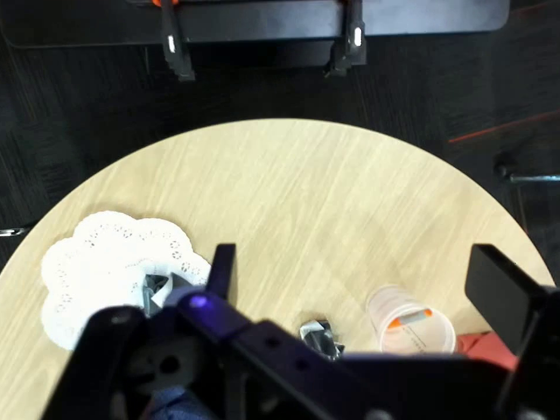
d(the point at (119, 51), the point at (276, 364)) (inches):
52.9
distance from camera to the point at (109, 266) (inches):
22.6
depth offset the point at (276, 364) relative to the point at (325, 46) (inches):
-43.3
